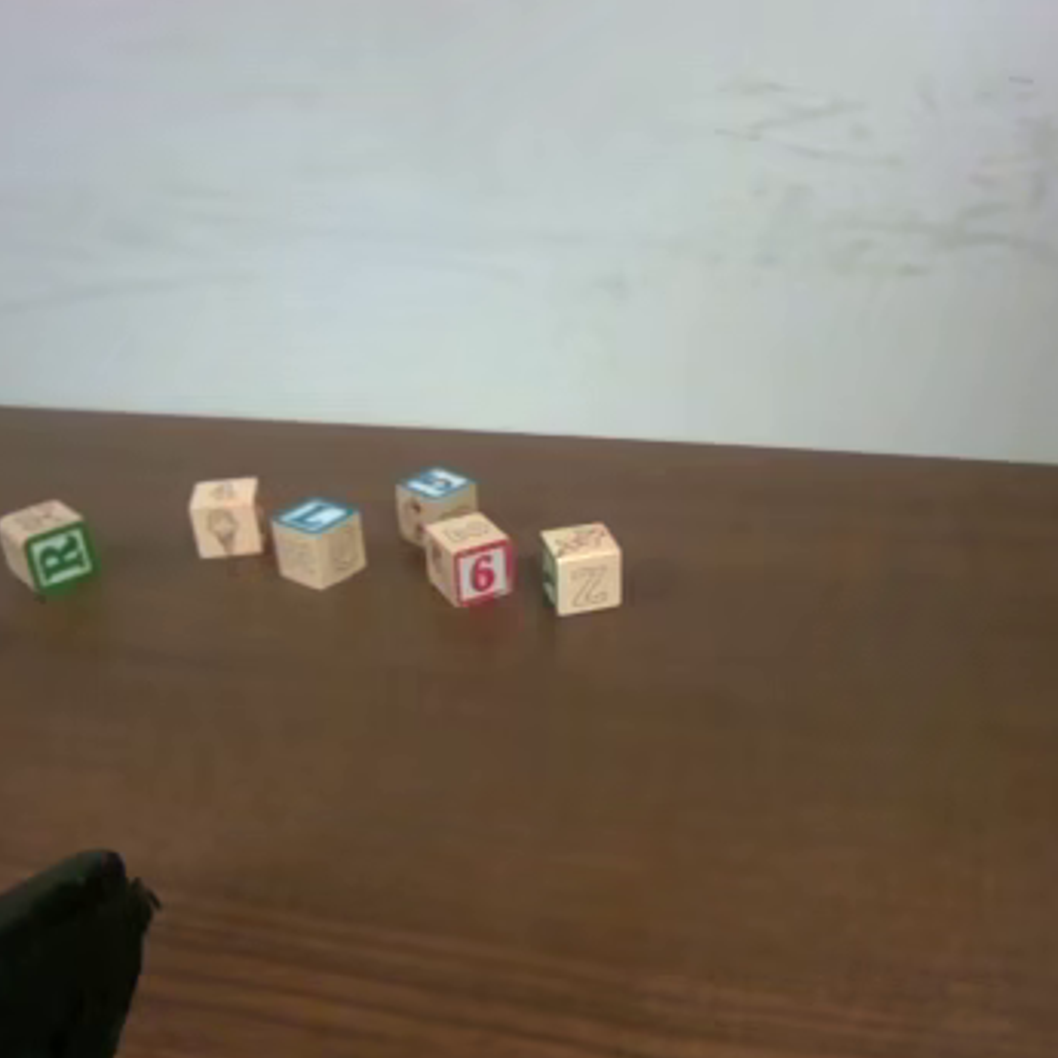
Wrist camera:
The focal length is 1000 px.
The span of the bird block near (470, 550) from edge to edge is 4.0 cm.
